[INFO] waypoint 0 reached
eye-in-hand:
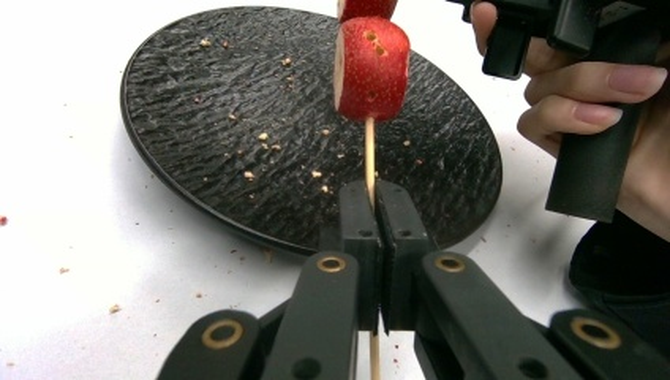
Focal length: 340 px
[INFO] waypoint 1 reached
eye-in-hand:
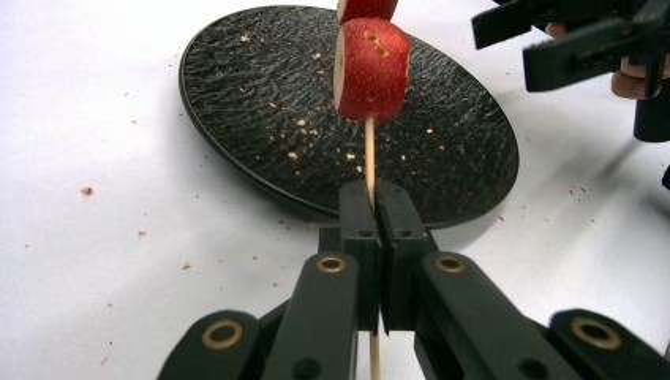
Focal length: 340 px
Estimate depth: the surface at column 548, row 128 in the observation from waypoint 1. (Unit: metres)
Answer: 0.289m
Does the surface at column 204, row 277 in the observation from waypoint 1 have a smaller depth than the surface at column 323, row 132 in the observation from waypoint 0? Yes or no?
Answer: yes
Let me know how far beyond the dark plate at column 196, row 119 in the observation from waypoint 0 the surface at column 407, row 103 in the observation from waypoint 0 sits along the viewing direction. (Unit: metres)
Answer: 0.066m
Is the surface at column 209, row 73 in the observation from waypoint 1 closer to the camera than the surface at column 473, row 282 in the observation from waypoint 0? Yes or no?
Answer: no
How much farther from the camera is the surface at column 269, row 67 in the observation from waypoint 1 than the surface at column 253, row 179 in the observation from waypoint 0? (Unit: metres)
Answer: 0.070m
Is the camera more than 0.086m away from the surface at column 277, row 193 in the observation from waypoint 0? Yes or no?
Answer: yes
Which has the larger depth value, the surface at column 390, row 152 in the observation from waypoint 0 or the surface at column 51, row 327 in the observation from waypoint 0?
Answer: the surface at column 390, row 152 in the observation from waypoint 0
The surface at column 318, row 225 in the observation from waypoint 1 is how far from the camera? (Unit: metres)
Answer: 0.165m
